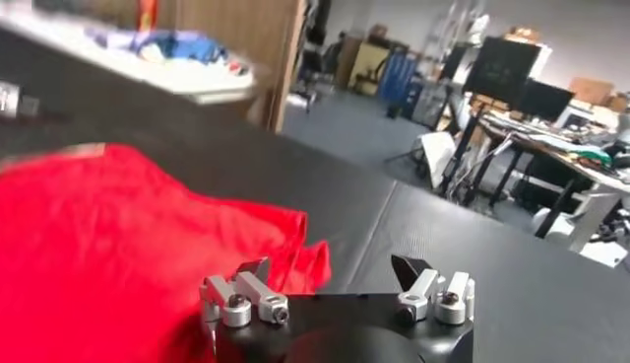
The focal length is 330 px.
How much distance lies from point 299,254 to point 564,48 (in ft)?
22.393

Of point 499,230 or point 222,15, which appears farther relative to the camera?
point 222,15

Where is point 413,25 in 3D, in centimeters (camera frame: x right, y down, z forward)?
(185.0, -307.4, 615.0)

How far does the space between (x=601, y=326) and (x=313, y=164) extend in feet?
1.297

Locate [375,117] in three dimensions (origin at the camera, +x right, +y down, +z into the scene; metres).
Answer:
(0.948, -1.110, 5.253)

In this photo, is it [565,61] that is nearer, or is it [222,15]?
[222,15]

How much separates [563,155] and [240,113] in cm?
139.0

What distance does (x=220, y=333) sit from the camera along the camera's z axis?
0.468 feet

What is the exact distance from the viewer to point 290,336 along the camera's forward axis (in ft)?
0.449

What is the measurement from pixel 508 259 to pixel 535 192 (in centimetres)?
353.5

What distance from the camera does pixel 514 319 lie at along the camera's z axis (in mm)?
305

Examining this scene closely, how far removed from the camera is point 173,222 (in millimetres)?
249

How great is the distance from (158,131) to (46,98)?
0.169 metres

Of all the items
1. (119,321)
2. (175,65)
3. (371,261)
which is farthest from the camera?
(175,65)

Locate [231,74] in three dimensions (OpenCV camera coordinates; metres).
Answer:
(-0.261, -0.342, 0.989)

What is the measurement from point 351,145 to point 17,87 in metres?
3.206

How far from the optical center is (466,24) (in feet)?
19.214

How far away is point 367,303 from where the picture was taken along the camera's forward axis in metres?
0.159

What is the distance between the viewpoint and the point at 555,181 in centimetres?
323.7

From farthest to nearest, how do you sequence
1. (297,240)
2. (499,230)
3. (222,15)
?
(222,15) > (499,230) > (297,240)

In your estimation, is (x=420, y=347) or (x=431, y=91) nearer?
(x=420, y=347)

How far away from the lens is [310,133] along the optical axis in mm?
3561

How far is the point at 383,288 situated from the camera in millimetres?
293
